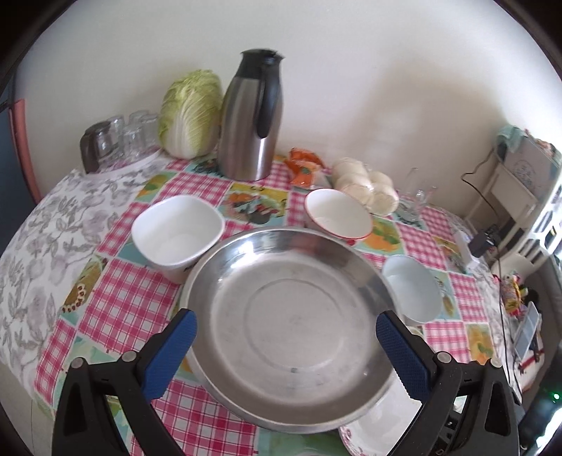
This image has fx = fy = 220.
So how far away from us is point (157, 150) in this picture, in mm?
440 millimeters
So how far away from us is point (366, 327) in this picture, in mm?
237 millimeters
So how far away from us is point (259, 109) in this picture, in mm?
294 millimeters
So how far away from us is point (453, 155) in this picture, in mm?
498 millimeters
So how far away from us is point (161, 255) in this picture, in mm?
271 millimeters
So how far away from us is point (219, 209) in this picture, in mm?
356 millimeters
